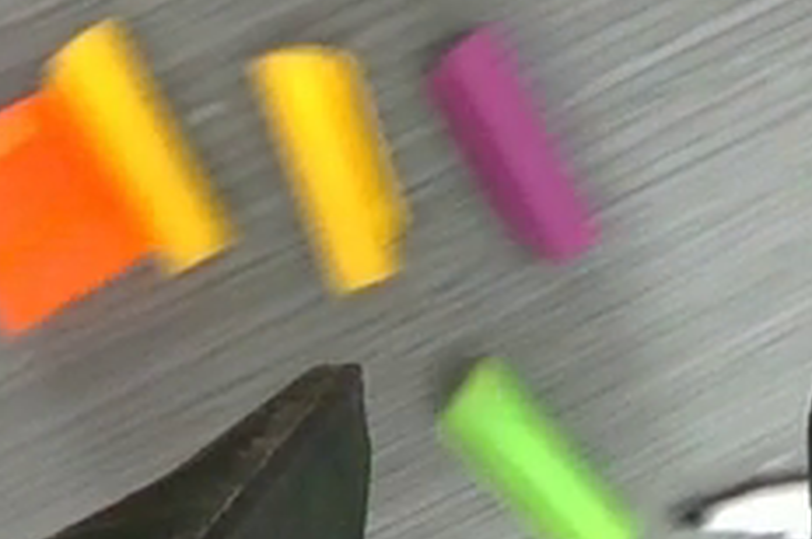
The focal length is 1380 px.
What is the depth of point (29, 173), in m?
0.220
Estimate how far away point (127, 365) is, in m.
0.235
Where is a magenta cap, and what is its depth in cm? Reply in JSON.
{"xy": [481, 96], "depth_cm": 23.3}
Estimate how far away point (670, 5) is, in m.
0.247
